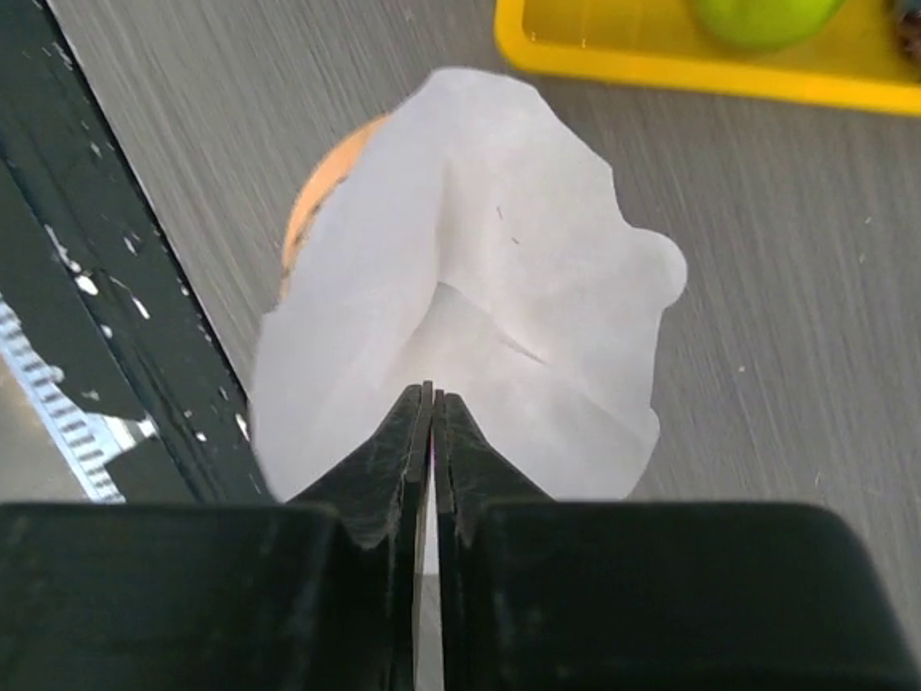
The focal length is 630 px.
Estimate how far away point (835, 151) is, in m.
0.34
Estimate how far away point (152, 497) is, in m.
0.41
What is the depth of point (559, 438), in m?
0.16
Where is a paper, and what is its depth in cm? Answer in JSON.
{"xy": [479, 191], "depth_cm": 13.6}
